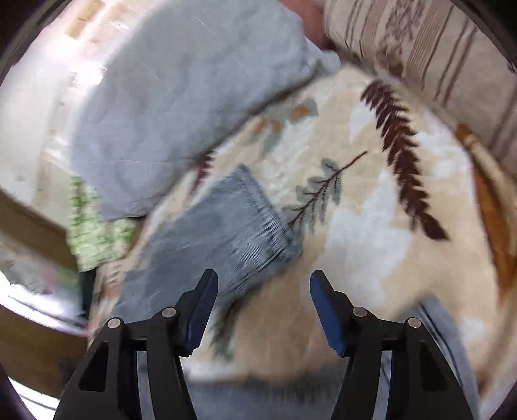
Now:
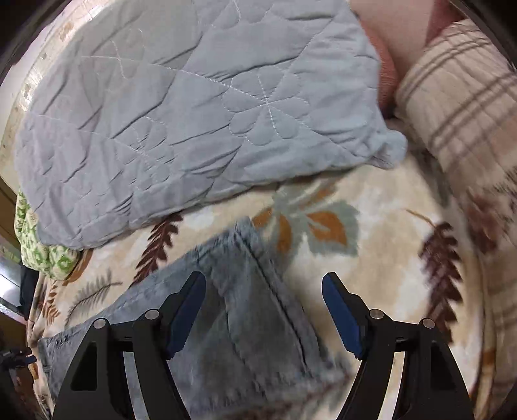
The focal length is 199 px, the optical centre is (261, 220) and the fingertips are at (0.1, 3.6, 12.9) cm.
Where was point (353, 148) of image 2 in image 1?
[298, 68]
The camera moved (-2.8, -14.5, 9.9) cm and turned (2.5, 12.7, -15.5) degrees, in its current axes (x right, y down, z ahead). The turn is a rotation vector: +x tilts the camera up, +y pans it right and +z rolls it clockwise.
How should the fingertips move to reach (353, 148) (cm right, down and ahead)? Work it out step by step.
In image 1: (298, 68)
Lens distortion: too large to triangulate
Depth by eye ≈ 17.4 cm
Right of the camera ≈ 9.1 cm
Down from the camera ≈ -7.2 cm
From the fingertips = (right, down, depth) − fingertips = (9.1, -7.2, 17.4) − (0.1, 3.6, 12.9) = (9.0, -10.8, 4.5) cm
Between the fingers? no
